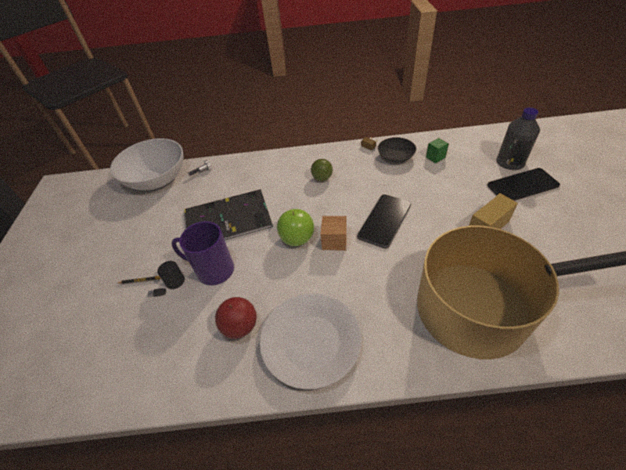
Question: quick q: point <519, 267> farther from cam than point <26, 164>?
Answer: No.

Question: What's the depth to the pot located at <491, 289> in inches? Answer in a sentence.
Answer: The camera's distance to the pot located at <491, 289> comes out to 27.1 inches.

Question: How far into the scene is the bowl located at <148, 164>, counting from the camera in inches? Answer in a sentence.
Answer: From the look of it, the bowl located at <148, 164> is 40.4 inches from the camera.

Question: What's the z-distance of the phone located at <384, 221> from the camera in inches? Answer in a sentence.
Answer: The phone located at <384, 221> sits 32.3 inches from the camera.

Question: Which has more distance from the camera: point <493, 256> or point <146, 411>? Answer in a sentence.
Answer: Between point <146, 411> and point <493, 256>, the object deeper in the scene is point <493, 256>.

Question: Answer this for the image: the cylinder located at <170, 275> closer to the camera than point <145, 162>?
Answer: Yes.

